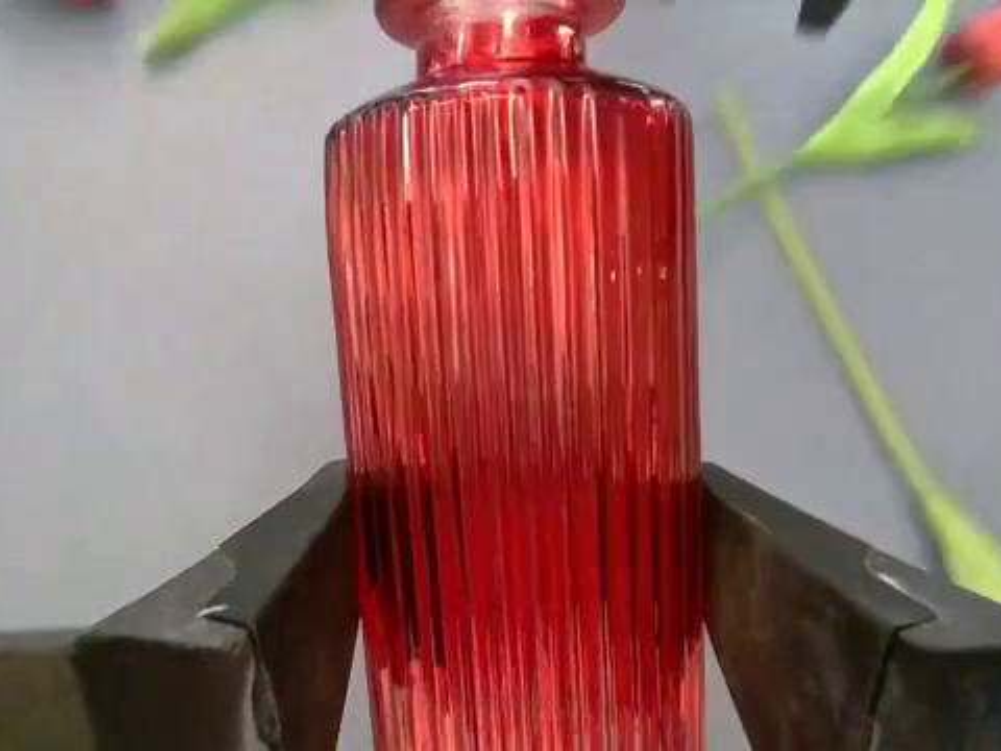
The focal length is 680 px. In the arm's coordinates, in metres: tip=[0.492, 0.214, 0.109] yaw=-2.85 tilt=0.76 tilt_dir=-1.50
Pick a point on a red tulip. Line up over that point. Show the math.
Red tulip: pixel (997, 40)
Going straight down, the gripper lands at: (528, 499)
Gap right in the image ≈ 0.251 m
Gap up in the image ≈ 0.234 m
Image right, in the arm's axes = (cos(yaw), sin(yaw)) = (cos(-2.85), sin(-2.85)) = (-0.958, -0.287)
Image up, in the arm's axes = (-sin(yaw), cos(yaw)) = (0.287, -0.958)
Move = gap right · image right + gap up · image up = 0.251 · (-0.958, -0.287) + 0.234 · (0.287, -0.958) = (-0.173, -0.296) m
Goal = tip + move = (0.492, 0.214) + (-0.173, -0.296) = (0.319, -0.082) m
Distance to move = √((-0.173)² + (-0.296)²) = 0.343 m
Already lined up (within 0.02 m)? 0.343 ≥ 0.02, so no
